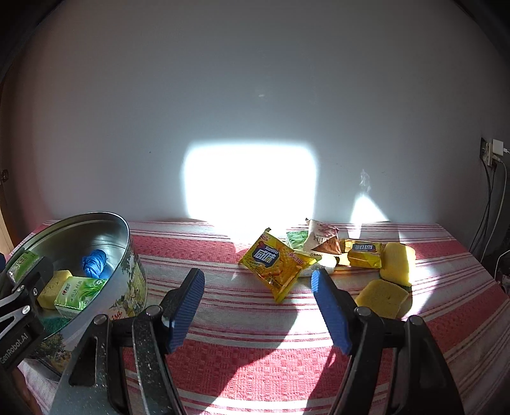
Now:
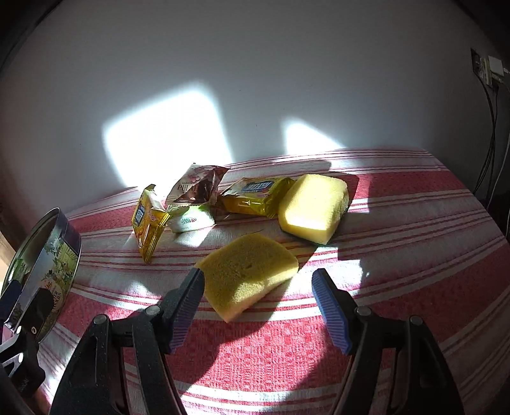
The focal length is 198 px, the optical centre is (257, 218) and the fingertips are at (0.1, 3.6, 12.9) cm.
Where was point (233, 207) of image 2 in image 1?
[352, 261]
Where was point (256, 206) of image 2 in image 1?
[372, 261]
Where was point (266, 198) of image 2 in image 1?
[379, 256]
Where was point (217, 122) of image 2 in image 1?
[311, 183]
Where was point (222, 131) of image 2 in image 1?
[314, 193]
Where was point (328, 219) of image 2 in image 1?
[412, 271]
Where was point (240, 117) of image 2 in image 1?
[328, 184]
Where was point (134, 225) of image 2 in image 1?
[254, 264]
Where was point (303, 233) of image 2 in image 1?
[398, 280]
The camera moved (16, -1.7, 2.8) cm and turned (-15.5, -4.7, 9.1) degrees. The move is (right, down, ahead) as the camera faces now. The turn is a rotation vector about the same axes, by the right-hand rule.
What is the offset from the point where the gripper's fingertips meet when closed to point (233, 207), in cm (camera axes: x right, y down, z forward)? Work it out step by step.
Match in image 1: (352, 261)
Lens distortion: too large to triangulate
Depth ≈ 19.3 cm
Right of the camera = (x − centre x) × depth / focal length = (233 − 257) × 19.3 / 198 = -2.3 cm
Down from the camera = (y − centre y) × depth / focal length = (207 − 218) × 19.3 / 198 = -1.1 cm
From the fingertips = (right, down, depth) − fingertips = (-2.3, -1.1, 19.3) − (0.1, 3.6, 12.9) = (-2.4, -4.7, 6.4) cm
Would the fingertips close on that exact spot? no
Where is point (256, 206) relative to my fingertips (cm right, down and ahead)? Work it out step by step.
Match in image 1: (372, 261)
Lens distortion: too large to triangulate
Depth ≈ 17.7 cm
Right of the camera = (x − centre x) × depth / focal length = (256 − 257) × 17.7 / 198 = -0.1 cm
Down from the camera = (y − centre y) × depth / focal length = (206 − 218) × 17.7 / 198 = -1.1 cm
From the fingertips = (right, down, depth) − fingertips = (-0.1, -1.1, 17.7) − (0.1, 3.6, 12.9) = (-0.2, -4.7, 4.8) cm
Would the fingertips close on that exact spot? no
